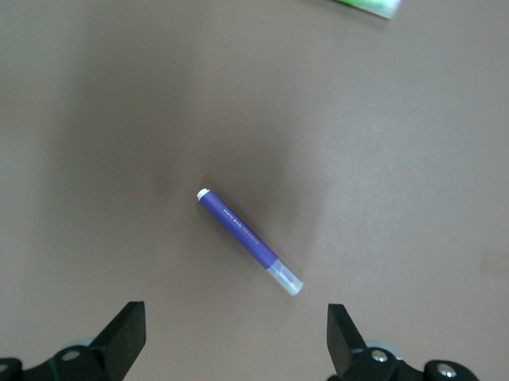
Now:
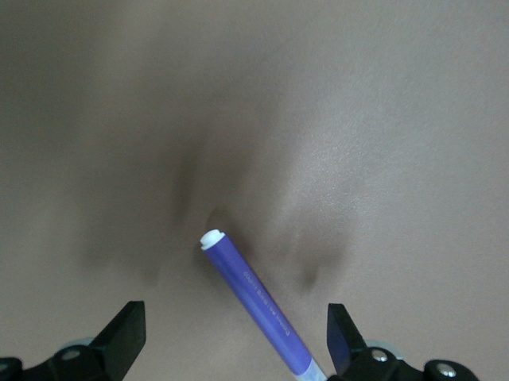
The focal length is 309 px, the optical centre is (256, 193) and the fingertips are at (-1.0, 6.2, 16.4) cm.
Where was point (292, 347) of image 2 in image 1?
[260, 250]
